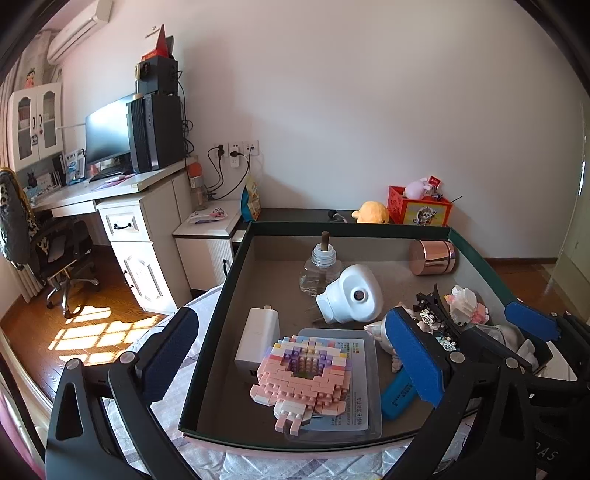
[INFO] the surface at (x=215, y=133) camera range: 42.3 inches
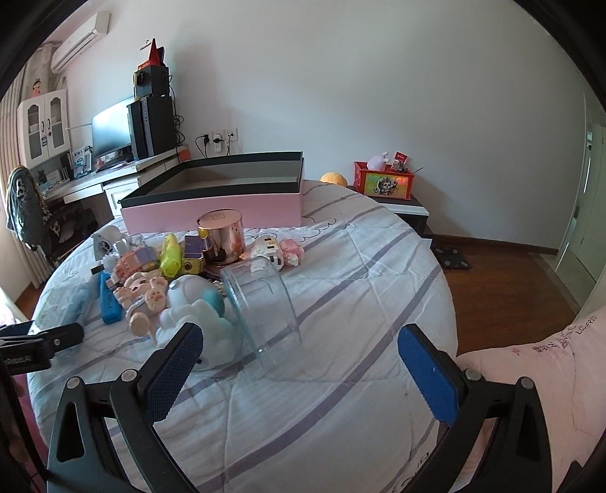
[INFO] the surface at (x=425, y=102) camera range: 40.9 inches
